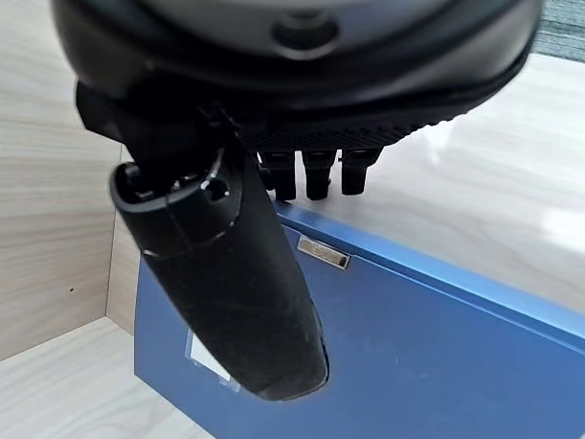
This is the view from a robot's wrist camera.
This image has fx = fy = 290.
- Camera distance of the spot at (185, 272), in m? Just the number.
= 0.061
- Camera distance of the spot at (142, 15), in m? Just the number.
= 0.042
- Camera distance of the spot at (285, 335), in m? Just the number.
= 0.078
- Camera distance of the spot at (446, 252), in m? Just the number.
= 0.210
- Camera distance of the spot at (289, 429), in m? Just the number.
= 0.196
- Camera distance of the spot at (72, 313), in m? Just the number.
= 0.317
